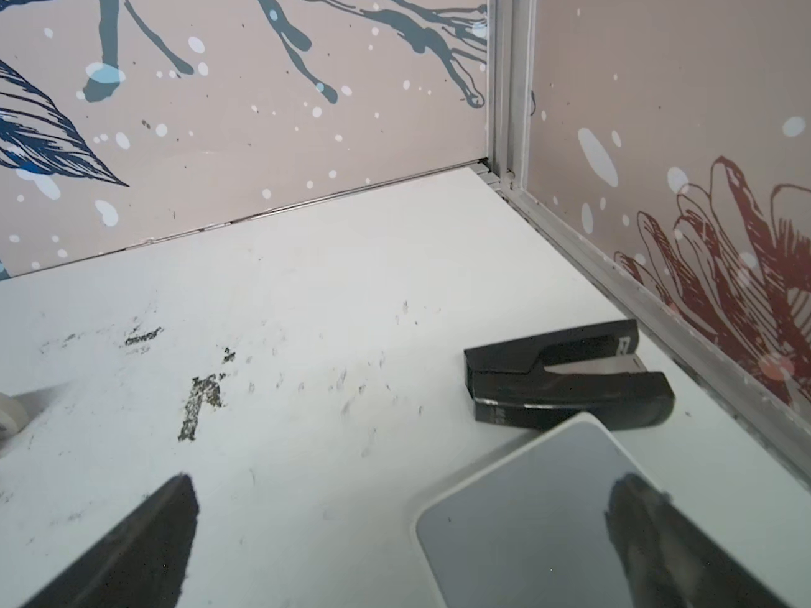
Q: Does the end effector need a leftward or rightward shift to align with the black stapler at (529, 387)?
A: right
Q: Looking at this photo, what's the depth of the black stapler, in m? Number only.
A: 0.22
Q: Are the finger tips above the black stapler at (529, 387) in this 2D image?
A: no
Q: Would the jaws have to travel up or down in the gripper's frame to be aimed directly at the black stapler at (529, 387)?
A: down
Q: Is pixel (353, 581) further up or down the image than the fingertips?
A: down
